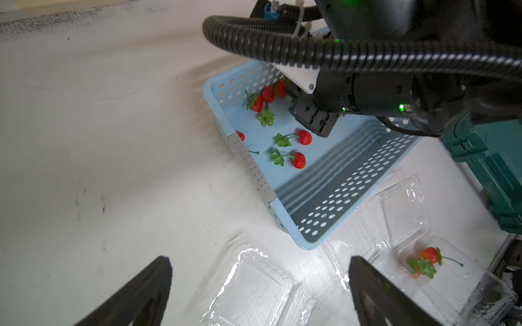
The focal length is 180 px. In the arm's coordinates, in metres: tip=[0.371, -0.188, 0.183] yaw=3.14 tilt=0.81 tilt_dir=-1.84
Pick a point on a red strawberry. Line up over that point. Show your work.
Red strawberry: at (267, 95)
Going straight down, the gripper lands at: (228, 239)
Offset right in the image: about 0.051 m
Offset up in the image: about 0.204 m
Image right, in the arm's axes = (cos(yaw), sin(yaw)) = (cos(3.14), sin(3.14)) = (-1.000, 0.002)
Image up, in the arm's axes = (-sin(yaw), cos(yaw)) = (-0.002, -1.000)
Move = offset right * image right + offset up * image up = 0.051 * (-1.000, 0.002) + 0.204 * (-0.002, -1.000) = (-0.051, -0.204) m
Goal = tip + move = (0.371, -0.188) + (-0.051, -0.204) = (0.320, -0.392) m
Length of the move = sqrt((-0.051)^2 + (-0.204)^2) = 0.210 m
Lined up before moving (within 0.02 m)? 0.210 >= 0.02, so no
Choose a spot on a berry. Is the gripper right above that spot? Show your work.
Berry: at (300, 161)
Going straight down, the gripper lands at: (228, 239)
Offset right in the image: about 0.106 m
Offset up in the image: about 0.106 m
Image right, in the arm's axes = (cos(yaw), sin(yaw)) = (cos(3.14), sin(3.14)) = (-1.000, 0.002)
Image up, in the arm's axes = (-sin(yaw), cos(yaw)) = (-0.002, -1.000)
Move = offset right * image right + offset up * image up = 0.106 * (-1.000, 0.002) + 0.106 * (-0.002, -1.000) = (-0.106, -0.106) m
Goal = tip + move = (0.371, -0.188) + (-0.106, -0.106) = (0.265, -0.294) m
Length of the move = sqrt((-0.106)^2 + (-0.106)^2) = 0.150 m
Lined up (within 0.02 m)? 0.150 >= 0.02, so no
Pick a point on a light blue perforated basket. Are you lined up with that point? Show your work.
Light blue perforated basket: at (310, 197)
Going straight down, the gripper lands at: (228, 239)
Offset right in the image: about 0.128 m
Offset up in the image: about 0.055 m
Image right, in the arm's axes = (cos(yaw), sin(yaw)) = (cos(3.14), sin(3.14)) = (-1.000, 0.002)
Image up, in the arm's axes = (-sin(yaw), cos(yaw)) = (-0.002, -1.000)
Move = offset right * image right + offset up * image up = 0.128 * (-1.000, 0.002) + 0.055 * (-0.002, -1.000) = (-0.128, -0.055) m
Goal = tip + move = (0.371, -0.188) + (-0.128, -0.055) = (0.243, -0.243) m
Length of the move = sqrt((-0.128)^2 + (-0.055)^2) = 0.139 m
Lined up (within 0.02 m)? 0.139 >= 0.02, so no
